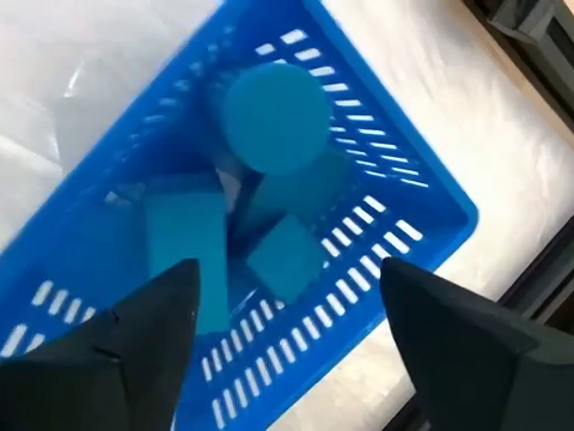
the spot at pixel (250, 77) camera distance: 10 cm
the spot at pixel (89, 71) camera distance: 15 cm
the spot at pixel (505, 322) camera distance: 7 cm
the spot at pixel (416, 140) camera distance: 13 cm
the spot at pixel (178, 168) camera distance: 16 cm
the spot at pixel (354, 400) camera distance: 25 cm
